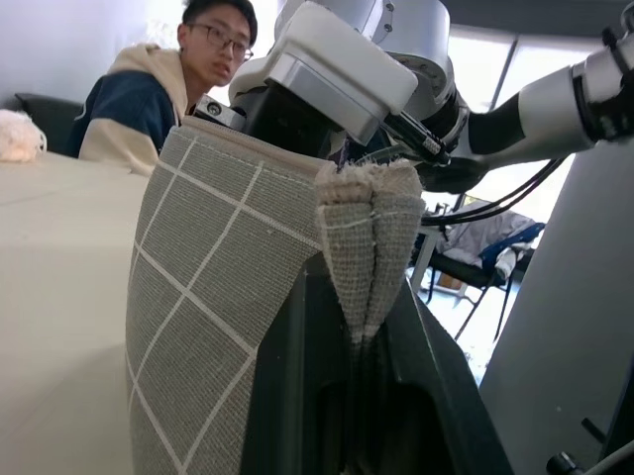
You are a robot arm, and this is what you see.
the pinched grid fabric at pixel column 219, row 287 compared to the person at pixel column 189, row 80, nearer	the pinched grid fabric
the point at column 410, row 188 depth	66mm
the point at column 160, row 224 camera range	163mm
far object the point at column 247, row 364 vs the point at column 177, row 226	the point at column 177, row 226
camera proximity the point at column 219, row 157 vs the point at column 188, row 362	the point at column 188, row 362
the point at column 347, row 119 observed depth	135mm
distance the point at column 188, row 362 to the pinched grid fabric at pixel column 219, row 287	25mm
